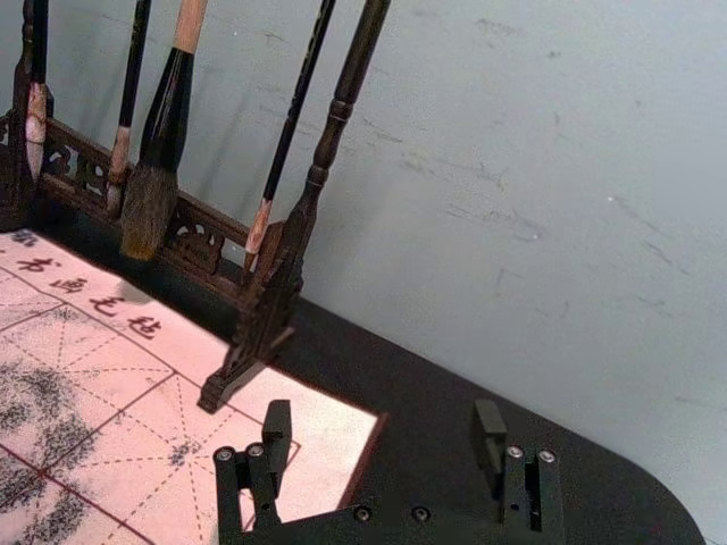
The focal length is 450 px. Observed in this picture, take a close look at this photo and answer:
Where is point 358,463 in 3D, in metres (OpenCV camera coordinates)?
(-0.002, 0.126, 0.294)

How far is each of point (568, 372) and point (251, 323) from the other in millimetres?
285

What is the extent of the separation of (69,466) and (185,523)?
0.221ft

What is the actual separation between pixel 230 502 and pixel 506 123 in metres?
0.329

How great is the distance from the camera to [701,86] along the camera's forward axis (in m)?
0.310

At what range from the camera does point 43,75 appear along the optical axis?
12.43 inches

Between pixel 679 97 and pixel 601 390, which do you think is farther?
pixel 601 390

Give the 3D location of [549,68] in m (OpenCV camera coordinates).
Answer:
(0.141, -0.153, 0.332)

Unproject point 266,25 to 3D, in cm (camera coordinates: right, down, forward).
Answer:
(-8.1, -21.3, 38.3)

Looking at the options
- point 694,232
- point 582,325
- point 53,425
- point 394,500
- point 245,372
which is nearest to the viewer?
point 53,425

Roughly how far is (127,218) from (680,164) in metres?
0.394

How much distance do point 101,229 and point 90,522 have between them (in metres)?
0.293

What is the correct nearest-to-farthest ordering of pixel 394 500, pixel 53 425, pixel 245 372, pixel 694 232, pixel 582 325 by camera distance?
1. pixel 53 425
2. pixel 394 500
3. pixel 245 372
4. pixel 694 232
5. pixel 582 325

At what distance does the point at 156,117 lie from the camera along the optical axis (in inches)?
10.64

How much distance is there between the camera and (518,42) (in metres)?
0.333

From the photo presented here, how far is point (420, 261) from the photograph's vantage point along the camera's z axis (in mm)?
406

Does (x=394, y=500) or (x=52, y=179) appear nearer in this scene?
(x=394, y=500)

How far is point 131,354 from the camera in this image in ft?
1.002

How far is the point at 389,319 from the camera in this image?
43.3cm

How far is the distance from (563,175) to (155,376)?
0.336 meters

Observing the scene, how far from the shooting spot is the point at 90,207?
344mm

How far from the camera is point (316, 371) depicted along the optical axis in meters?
0.359

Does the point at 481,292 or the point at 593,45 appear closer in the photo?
the point at 593,45
